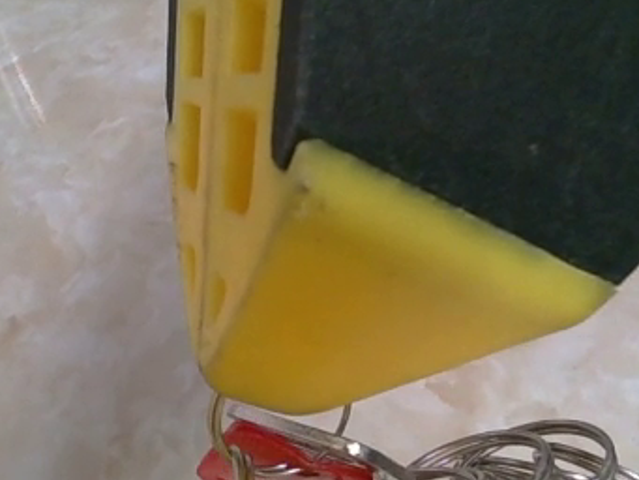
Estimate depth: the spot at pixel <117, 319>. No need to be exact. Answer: 31 centimeters
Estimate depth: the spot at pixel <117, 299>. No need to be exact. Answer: 32 centimeters
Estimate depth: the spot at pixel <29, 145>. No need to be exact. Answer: 41 centimeters
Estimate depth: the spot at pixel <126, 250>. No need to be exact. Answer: 34 centimeters
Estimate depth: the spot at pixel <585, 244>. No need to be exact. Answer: 7 centimeters
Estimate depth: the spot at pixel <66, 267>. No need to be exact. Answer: 34 centimeters
